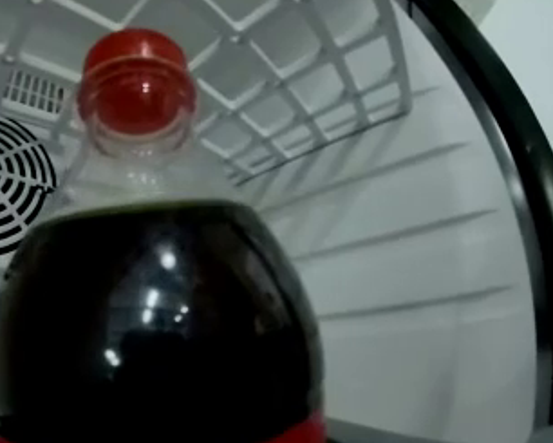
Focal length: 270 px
Give me the depth of pixel (346, 353).
Answer:
That's 165 mm.
Tell me the distance from the camera to pixel (394, 355).
Answer:
Close to 153 mm.
please estimate depth for pixel (355, 116)
Answer:
Estimated at 180 mm.
